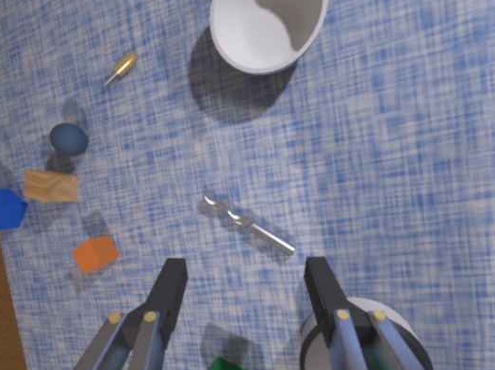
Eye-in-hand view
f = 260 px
The block at pixel column 95, row 253 lies roughly 166 mm from the fingertips.
Seen from the wrist camera, the bowl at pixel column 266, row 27 sits off the gripper axis vertically, at 126 mm up.
The fingertips will meet the block at pixel column 50, row 185 after a gripper-frame move of 183 mm to the left, 4 mm up and 110 mm forward.
Only counting the approach direction, the ball is forward of the fingertip plane by 123 mm.
